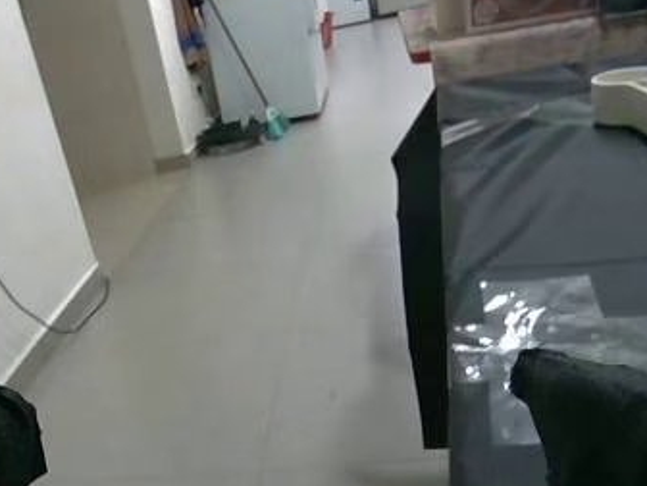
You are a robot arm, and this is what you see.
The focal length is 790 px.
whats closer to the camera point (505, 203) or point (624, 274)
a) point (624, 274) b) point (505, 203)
a
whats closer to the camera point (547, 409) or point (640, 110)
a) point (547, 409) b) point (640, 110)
a
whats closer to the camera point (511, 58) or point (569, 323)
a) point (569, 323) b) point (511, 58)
a
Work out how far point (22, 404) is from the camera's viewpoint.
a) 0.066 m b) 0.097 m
b
